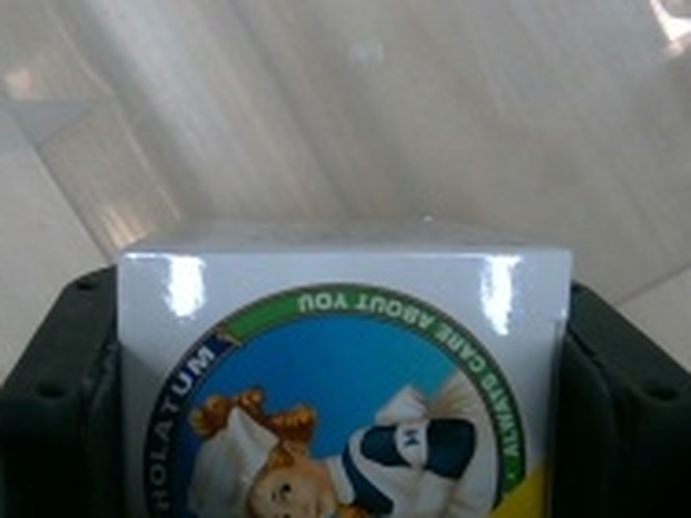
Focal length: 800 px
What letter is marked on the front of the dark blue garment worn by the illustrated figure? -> The letter H or M
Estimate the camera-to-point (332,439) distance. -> 8.2 cm
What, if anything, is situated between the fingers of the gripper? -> A white box with a circular printed emblem is between the gripper's fingers.
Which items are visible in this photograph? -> White box, dark gripper fingers, pale surface
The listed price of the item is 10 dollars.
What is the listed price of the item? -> 10 dollars
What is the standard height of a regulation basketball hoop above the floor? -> 10 feet (about 3.05 metres)
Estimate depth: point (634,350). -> 8.4 cm
